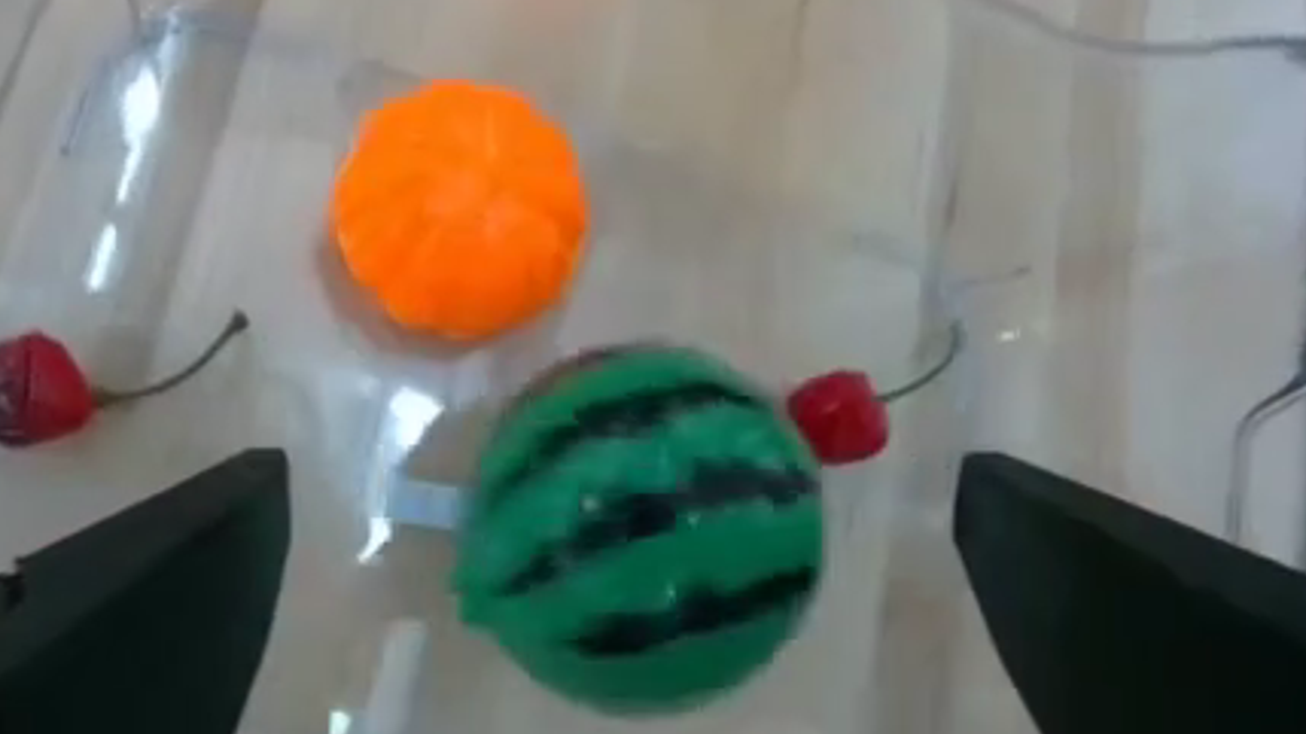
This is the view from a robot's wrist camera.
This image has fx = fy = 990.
Do you know how wide the striped melon located at (643, 519) is? Roughly is fine. Tell me briefly.
It measures about 0.06 m.
What's the range from the camera to the striped melon located at (643, 519)? Roughly is fine. Tell me briefly.
Somewhere near 0.16 m.
